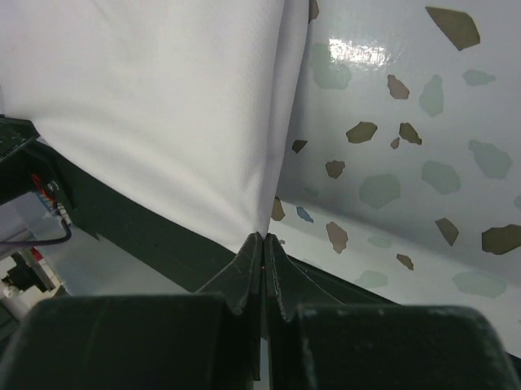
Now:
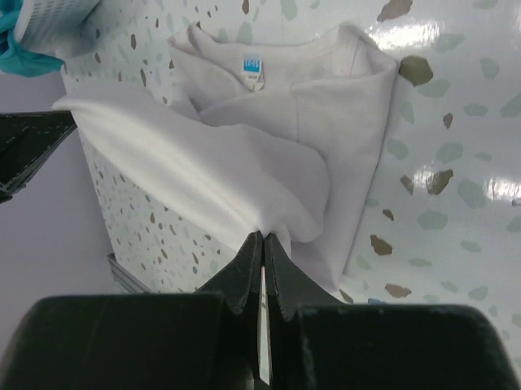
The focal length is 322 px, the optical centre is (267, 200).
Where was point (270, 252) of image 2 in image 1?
on the gripper
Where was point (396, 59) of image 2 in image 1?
out of view
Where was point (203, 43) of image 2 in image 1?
out of view
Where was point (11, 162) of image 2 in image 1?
out of view
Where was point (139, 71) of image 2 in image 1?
out of view
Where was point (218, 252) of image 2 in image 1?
out of view
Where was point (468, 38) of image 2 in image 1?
out of view
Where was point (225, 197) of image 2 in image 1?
moved
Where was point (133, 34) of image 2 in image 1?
out of view
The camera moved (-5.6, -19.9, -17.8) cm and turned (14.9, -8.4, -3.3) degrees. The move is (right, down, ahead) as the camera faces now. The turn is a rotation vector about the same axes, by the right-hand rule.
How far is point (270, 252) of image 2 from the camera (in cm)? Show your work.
Same point in image 1: it moves with the camera, so can't triangulate
Estimated depth ≈ 11.2 cm
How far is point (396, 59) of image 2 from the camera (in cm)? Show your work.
Same point in image 1: out of view, so can't triangulate
Estimated depth ≈ 19.6 cm
